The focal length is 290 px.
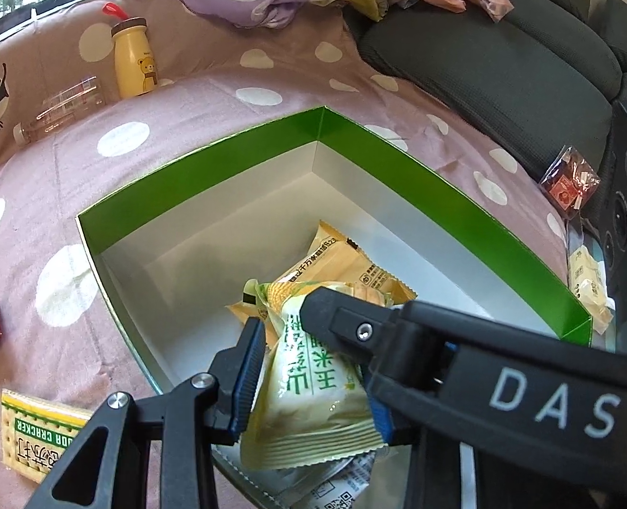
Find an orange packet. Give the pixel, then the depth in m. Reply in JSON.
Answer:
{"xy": [340, 261], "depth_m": 0.175}

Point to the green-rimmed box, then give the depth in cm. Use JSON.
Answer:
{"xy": [226, 157], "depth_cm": 18.2}

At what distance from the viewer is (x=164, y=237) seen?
18.2 cm

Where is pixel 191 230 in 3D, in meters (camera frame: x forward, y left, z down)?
(0.200, 0.089, -0.018)

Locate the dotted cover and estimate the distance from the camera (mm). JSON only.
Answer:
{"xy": [132, 137], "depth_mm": 266}

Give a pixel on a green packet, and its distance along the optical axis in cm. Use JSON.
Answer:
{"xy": [311, 399], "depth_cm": 8.8}

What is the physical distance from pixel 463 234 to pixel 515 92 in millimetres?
546

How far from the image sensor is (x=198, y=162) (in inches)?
6.55

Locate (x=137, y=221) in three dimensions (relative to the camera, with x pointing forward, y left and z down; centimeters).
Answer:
(15.6, 10.8, -2.1)

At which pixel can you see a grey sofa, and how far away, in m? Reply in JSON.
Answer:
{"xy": [492, 62], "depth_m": 0.456}

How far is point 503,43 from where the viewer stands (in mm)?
431

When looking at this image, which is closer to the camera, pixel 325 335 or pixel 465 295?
pixel 325 335

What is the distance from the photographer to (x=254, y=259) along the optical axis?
8.09 inches

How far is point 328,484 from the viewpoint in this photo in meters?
0.084

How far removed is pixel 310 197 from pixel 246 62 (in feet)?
1.316

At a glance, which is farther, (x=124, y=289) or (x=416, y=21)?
(x=416, y=21)

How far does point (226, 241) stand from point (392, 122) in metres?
0.347

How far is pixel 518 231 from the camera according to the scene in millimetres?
326

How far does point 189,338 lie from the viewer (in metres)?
0.161

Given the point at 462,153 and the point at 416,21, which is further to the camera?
the point at 416,21

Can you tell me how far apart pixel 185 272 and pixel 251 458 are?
0.454 ft

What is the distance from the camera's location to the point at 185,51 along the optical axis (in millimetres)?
373
